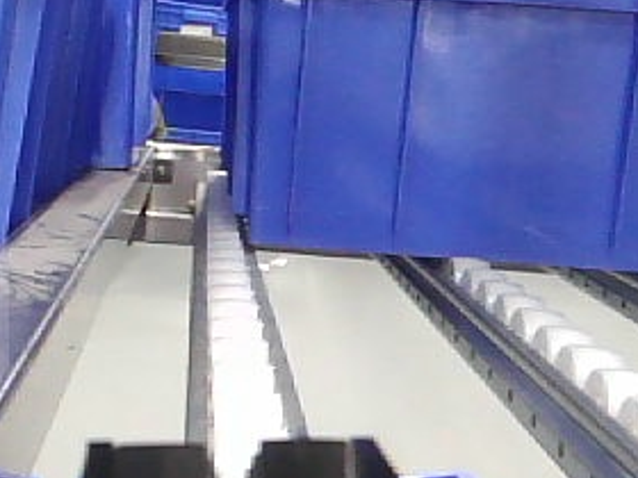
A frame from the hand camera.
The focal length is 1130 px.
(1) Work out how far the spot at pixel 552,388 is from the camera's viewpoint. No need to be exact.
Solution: about 517 millimeters
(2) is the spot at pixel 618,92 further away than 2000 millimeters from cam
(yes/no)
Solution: no
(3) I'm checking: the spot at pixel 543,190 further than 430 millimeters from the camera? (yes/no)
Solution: yes
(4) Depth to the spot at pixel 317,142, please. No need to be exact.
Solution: about 711 millimeters
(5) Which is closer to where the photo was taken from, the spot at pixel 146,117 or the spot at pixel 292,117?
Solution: the spot at pixel 292,117
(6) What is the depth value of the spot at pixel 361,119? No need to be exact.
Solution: about 707 millimeters
